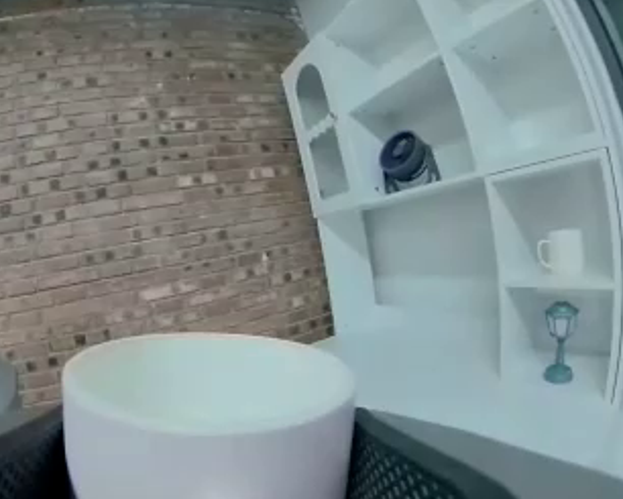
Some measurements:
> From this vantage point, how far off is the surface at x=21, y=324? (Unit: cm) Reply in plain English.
75.0cm.
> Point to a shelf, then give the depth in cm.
x=459, y=198, 111.9cm
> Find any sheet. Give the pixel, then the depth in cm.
No sheet in view, so I can't say.
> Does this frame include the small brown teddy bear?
No
